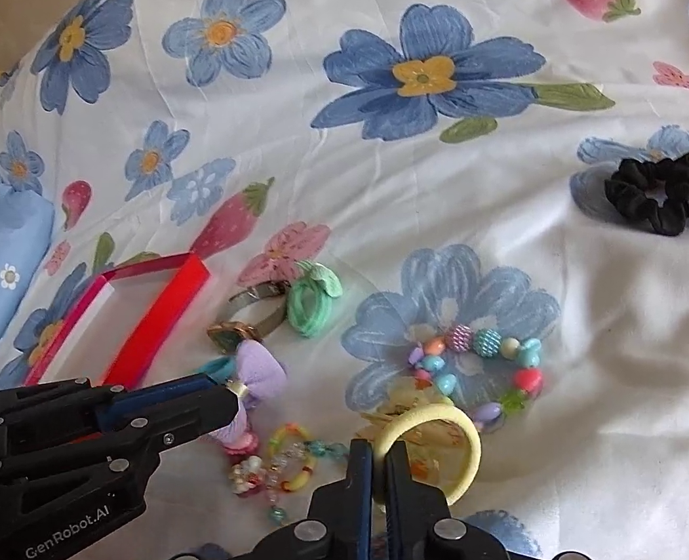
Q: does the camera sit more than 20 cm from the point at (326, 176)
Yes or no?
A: yes
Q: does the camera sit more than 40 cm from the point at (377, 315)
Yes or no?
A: no
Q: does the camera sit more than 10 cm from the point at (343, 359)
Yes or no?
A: yes
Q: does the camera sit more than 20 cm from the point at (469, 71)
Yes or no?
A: yes
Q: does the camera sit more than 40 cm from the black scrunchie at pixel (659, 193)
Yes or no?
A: no
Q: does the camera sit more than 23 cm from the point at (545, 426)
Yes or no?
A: no
